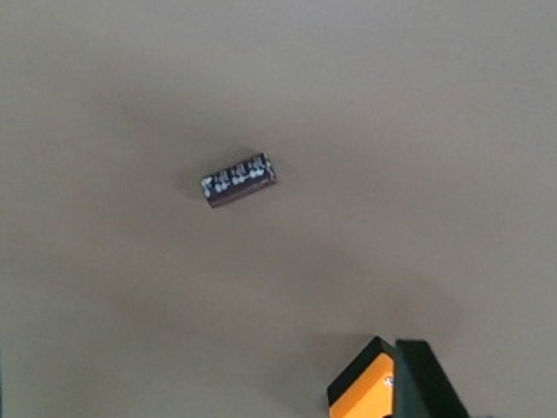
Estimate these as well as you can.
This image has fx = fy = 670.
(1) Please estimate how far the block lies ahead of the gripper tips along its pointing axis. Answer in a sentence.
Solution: The along-axis distance from the fingertips to the block works out to 418 mm.
